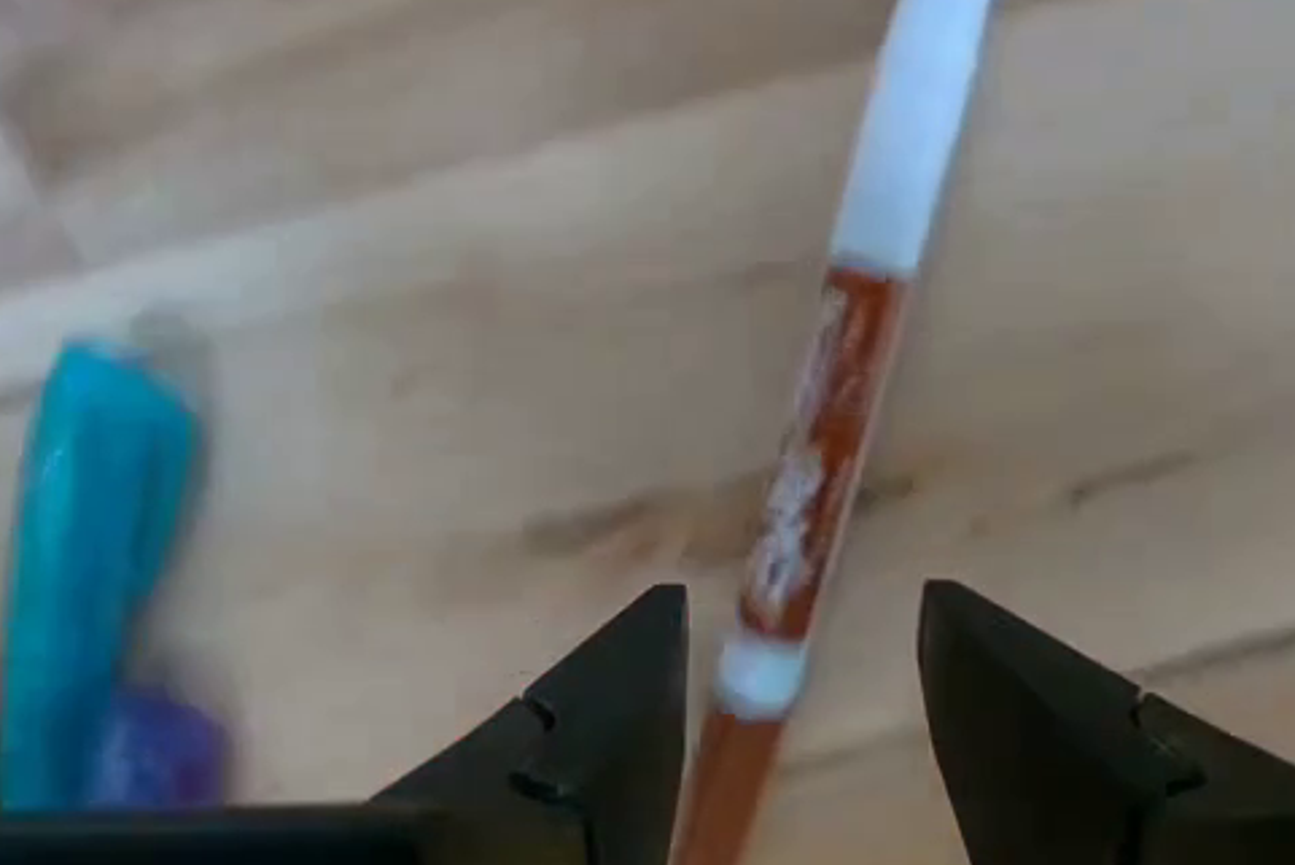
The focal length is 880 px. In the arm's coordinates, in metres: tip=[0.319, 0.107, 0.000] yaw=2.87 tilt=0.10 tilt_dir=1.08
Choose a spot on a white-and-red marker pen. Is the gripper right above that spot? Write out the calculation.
White-and-red marker pen: pixel (835, 386)
Spot straight below the gripper: (805, 572)
Offset right in the picture ~ 0.002 m
Offset up in the picture ~ 0.026 m
Picture right, in the arm's axes = (cos(yaw), sin(yaw)) = (cos(2.87), sin(2.87)) = (-0.963, 0.268)
Picture up, in the arm's axes = (-sin(yaw), cos(yaw)) = (-0.268, -0.963)
Move = offset right * picture right + offset up * picture up = 0.002 * (-0.963, 0.268) + 0.026 * (-0.268, -0.963) = (-0.009, -0.025) m
New position = tip + move = (0.319, 0.107) + (-0.009, -0.025) = (0.310, 0.082) m
Length of the move = sqrt((-0.009)**2 + (-0.025)**2) = 0.027 m
Lined up (within 0.02 m)? 0.027 >= 0.02, so no
